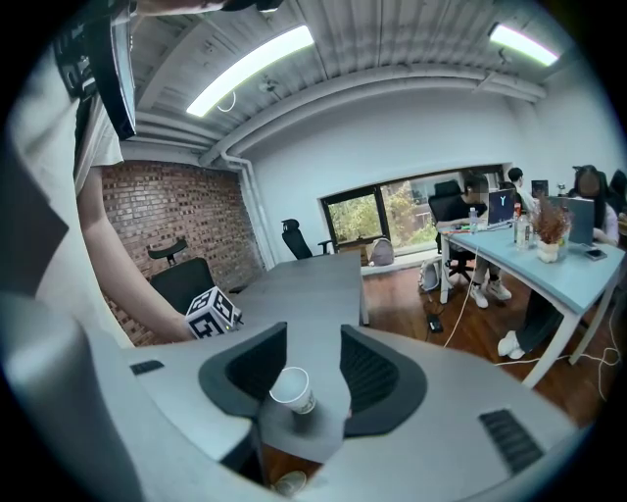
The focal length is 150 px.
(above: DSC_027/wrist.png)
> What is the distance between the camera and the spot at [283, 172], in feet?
about 6.6 ft
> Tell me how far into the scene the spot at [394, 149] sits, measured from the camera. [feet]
about 5.2 ft
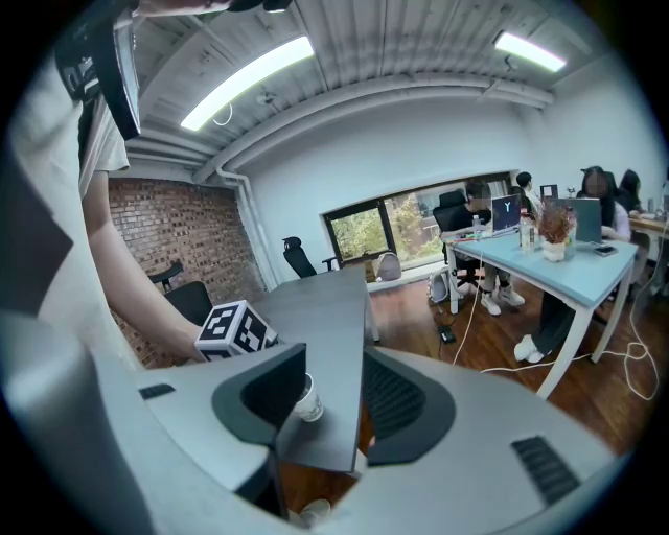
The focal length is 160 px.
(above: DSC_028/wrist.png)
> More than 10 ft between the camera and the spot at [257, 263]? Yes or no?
no
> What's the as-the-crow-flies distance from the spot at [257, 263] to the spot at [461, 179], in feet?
about 11.1 ft
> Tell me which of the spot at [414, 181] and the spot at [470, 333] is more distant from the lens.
the spot at [414, 181]
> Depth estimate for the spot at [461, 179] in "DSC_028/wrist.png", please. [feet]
about 5.6 ft
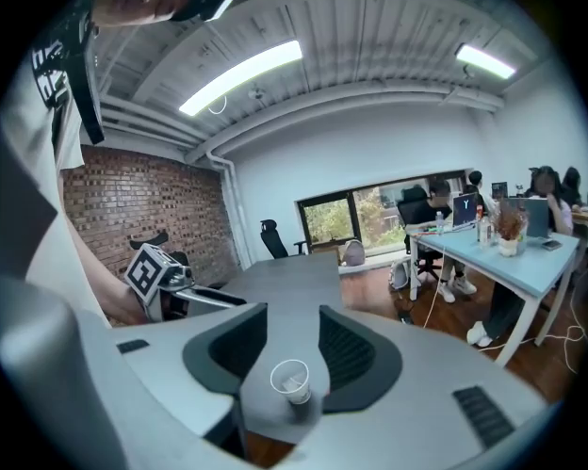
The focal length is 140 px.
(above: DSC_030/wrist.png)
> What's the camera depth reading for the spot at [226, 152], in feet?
about 5.8 ft
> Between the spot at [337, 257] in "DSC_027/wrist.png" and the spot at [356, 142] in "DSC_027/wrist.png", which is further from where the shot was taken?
the spot at [356, 142] in "DSC_027/wrist.png"
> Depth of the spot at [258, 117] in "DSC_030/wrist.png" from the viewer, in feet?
about 4.5 ft
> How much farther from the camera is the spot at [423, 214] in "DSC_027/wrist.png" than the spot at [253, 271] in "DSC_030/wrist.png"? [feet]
2.6 ft
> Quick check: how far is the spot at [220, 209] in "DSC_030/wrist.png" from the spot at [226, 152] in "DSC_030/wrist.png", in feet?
about 3.2 ft
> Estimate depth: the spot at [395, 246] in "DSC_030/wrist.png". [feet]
about 6.6 ft
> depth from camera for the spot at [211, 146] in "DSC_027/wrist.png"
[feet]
about 5.2 ft
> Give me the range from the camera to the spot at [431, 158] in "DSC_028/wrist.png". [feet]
about 5.4 ft
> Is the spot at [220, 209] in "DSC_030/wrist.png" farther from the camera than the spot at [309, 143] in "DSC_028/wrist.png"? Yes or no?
yes
